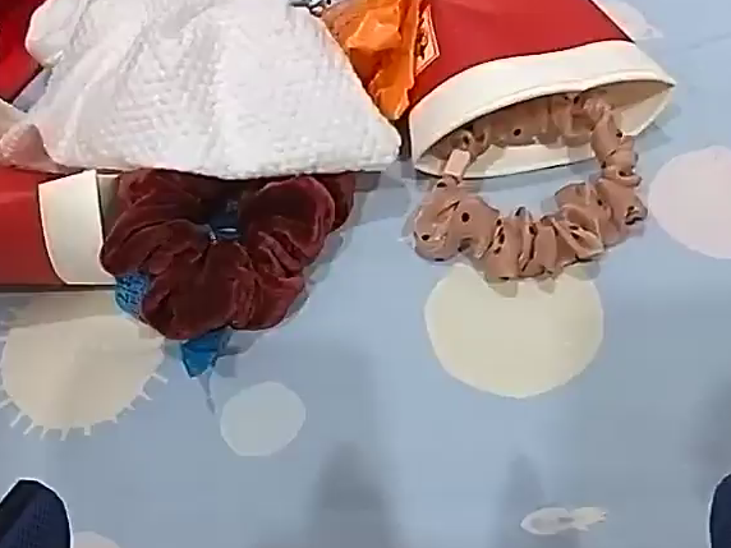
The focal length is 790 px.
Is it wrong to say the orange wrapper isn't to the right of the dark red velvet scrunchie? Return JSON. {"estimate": "yes"}
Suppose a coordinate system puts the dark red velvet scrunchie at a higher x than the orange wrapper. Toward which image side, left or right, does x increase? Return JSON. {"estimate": "left"}
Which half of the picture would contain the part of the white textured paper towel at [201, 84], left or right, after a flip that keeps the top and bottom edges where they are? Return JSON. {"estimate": "right"}
